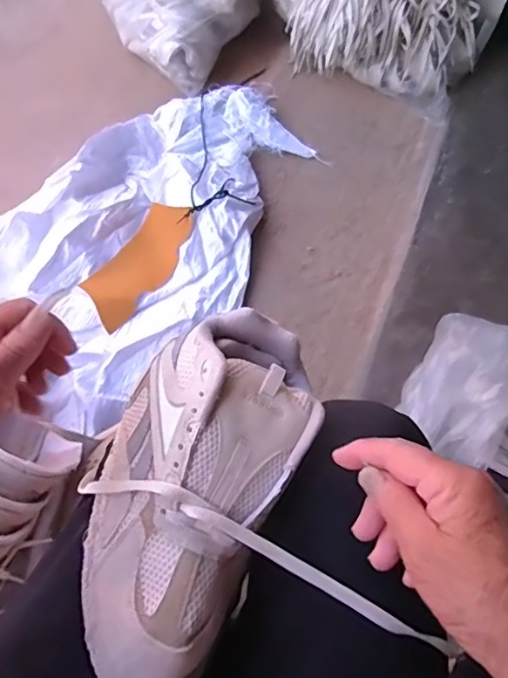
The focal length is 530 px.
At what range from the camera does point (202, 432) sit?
1.153 ft

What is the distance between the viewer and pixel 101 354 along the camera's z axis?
2.761 feet

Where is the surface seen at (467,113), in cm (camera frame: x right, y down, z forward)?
(44.7, -47.2, 104.1)

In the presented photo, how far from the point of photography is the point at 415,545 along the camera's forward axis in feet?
0.902

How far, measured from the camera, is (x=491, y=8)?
102.2cm

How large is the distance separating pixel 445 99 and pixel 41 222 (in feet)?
2.725

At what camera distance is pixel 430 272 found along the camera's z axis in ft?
2.968

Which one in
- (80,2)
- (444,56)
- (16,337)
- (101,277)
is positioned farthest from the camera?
(80,2)

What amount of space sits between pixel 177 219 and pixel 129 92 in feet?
1.559

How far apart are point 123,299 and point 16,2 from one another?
3.043ft

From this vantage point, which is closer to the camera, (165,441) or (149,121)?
(165,441)

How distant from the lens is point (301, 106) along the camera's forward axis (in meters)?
1.120

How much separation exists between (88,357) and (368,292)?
470 millimetres

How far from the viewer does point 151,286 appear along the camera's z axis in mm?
892

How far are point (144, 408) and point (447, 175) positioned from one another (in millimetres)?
840

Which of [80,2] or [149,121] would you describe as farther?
[80,2]

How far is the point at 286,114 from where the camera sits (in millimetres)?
1128

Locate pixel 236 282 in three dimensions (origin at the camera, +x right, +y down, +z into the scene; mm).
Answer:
(-29, -97, 885)

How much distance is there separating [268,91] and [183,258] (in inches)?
18.13

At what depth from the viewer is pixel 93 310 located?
86.8 centimetres

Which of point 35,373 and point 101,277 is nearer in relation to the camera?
point 35,373

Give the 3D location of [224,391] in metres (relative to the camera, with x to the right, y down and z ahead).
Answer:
(-0.019, 0.033, 0.356)

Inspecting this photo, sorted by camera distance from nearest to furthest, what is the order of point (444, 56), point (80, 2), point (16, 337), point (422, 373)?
point (16, 337) → point (422, 373) → point (444, 56) → point (80, 2)
